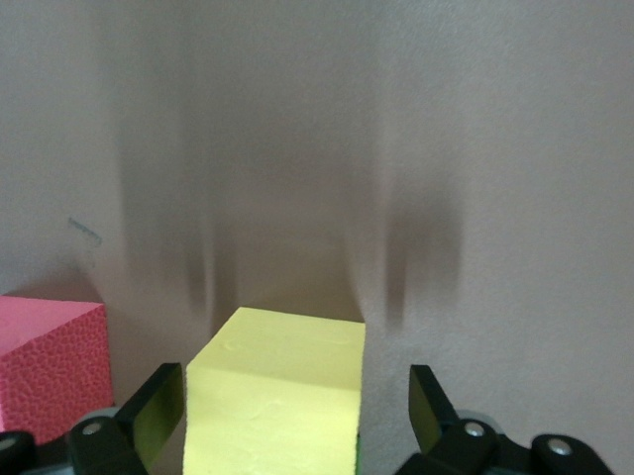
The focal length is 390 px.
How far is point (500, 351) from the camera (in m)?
0.18
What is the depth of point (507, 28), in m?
0.15
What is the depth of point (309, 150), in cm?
17.1
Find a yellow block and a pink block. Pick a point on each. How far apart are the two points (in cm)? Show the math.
Yellow block: pixel (273, 385), depth ≈ 12.4 cm
Pink block: pixel (53, 341), depth ≈ 16.7 cm
Difference in the image plane ≈ 10.2 cm
Depth difference = 16.7 − 12.4 = 4.3 cm
Total distance = √(difference in the image plane² + depth difference²) = √(10.2² + 4.3²) = 11.1 cm
